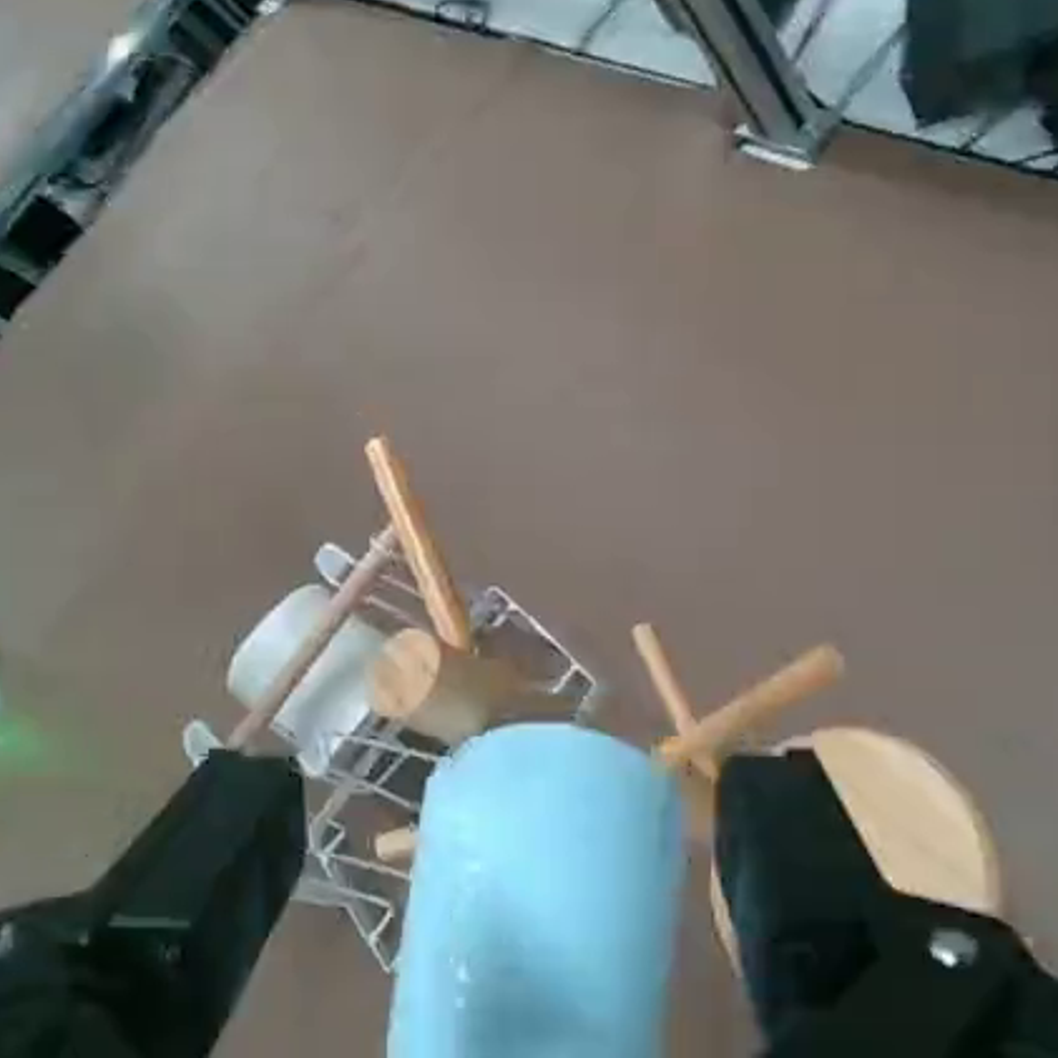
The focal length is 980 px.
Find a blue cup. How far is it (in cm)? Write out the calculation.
Position in the image: (541, 895)
Edges: (410, 882), (677, 915)
Size in the image = √((677 − 410)² + (915 − 882)²) = 269 px
Actual size ≈ 6.6 cm
Distance from the camera = focal length × actual size ÷ size in the image = 980 × 6.6 ÷ 269 = 24.0 cm
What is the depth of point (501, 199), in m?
0.964
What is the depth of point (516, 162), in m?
0.981
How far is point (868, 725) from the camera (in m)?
0.527
